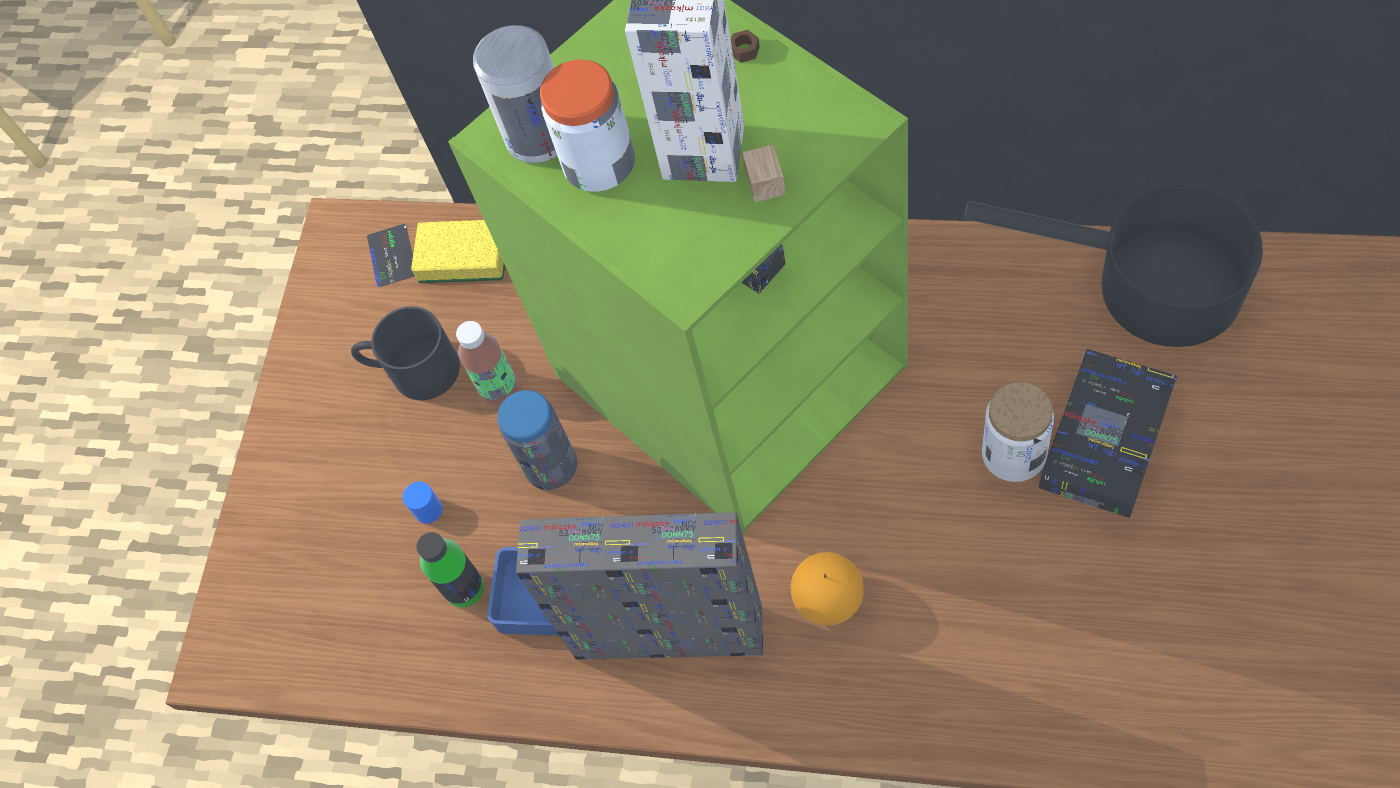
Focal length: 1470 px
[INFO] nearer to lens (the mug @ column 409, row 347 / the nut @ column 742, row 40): the nut
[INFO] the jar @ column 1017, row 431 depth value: 1.57 metres
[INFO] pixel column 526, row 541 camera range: 1.41 metres
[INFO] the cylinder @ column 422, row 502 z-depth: 1.71 metres
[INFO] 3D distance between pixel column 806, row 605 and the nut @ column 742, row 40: 0.60 metres
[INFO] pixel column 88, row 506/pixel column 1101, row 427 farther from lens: pixel column 88, row 506
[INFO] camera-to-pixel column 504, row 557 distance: 1.69 metres
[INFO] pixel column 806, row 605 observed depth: 1.58 metres
